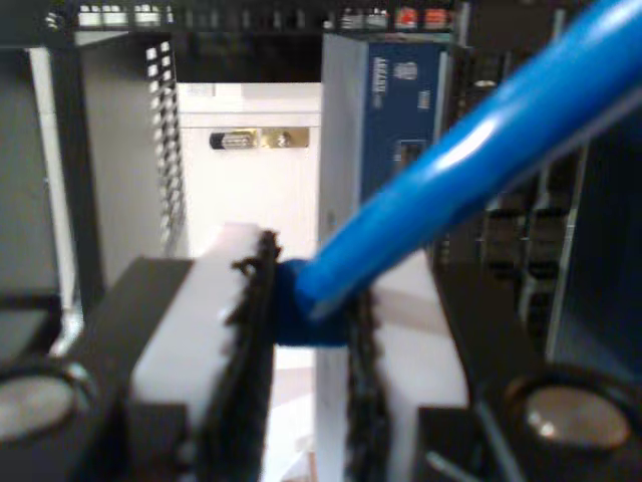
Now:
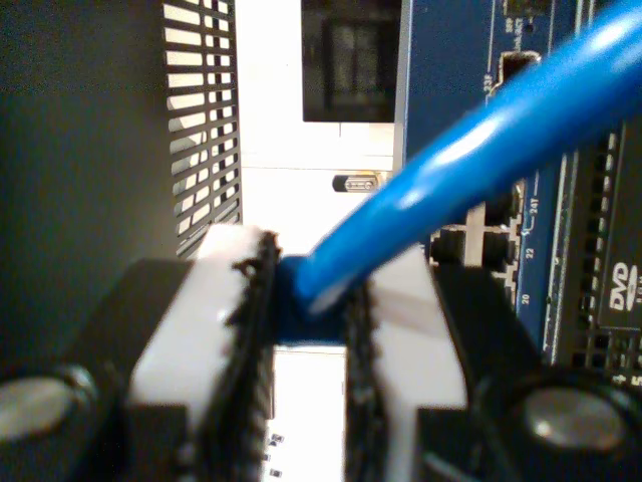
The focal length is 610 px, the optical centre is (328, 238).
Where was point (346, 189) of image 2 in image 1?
[223, 146]
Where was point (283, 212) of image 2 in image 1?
hidden
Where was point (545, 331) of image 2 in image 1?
hidden
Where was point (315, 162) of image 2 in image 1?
[192, 121]
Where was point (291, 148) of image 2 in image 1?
hidden
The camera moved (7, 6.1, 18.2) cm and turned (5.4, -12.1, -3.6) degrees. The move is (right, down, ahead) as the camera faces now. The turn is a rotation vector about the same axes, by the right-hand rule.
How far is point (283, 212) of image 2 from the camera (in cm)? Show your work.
Match in image 1: hidden, so can't triangulate
Estimated depth ≈ 289.8 cm
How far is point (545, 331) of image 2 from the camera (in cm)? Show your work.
Match in image 1: hidden, so can't triangulate
Estimated depth ≈ 17.9 cm
